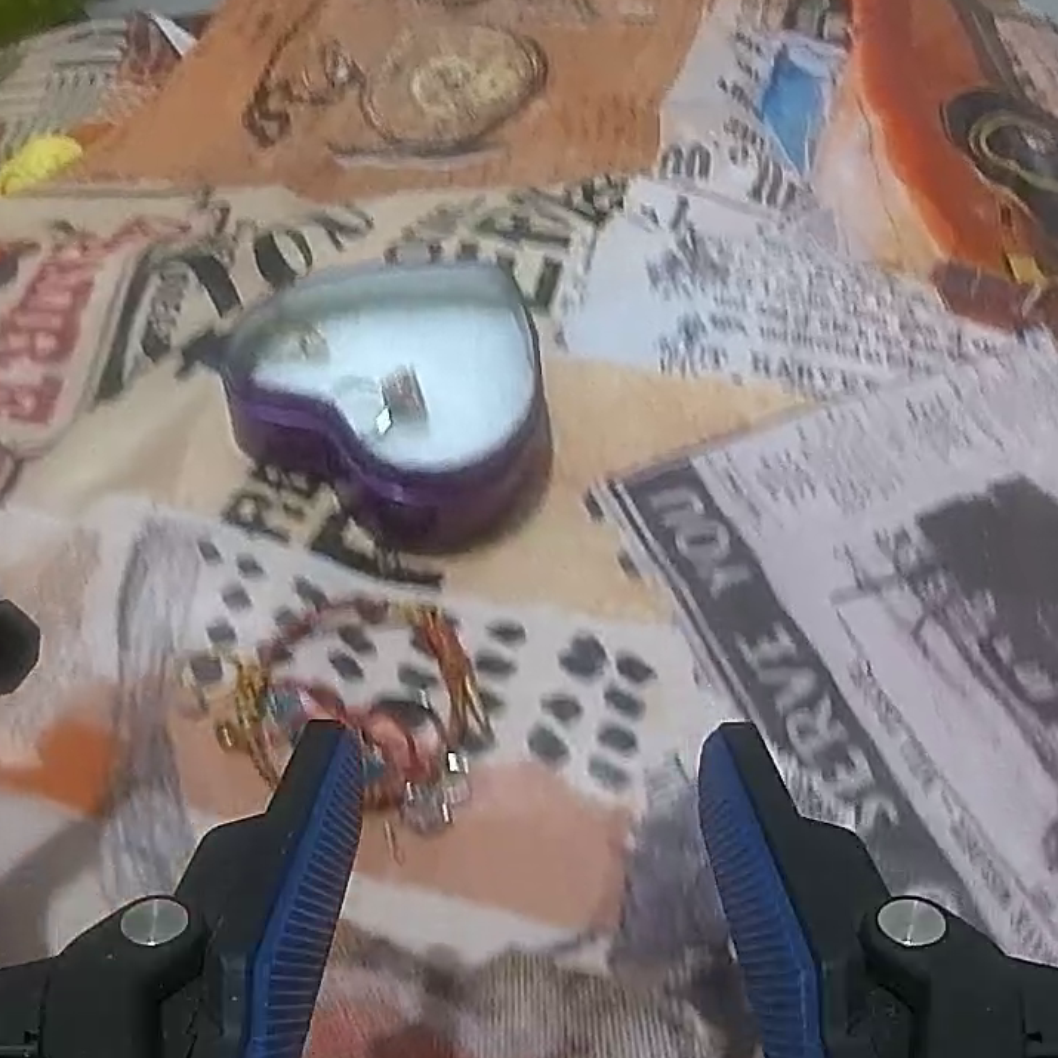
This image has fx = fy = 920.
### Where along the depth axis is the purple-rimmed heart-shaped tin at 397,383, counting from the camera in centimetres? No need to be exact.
26 cm

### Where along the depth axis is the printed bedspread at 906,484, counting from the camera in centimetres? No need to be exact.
28 cm

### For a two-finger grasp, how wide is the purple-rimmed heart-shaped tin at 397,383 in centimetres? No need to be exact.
9 cm

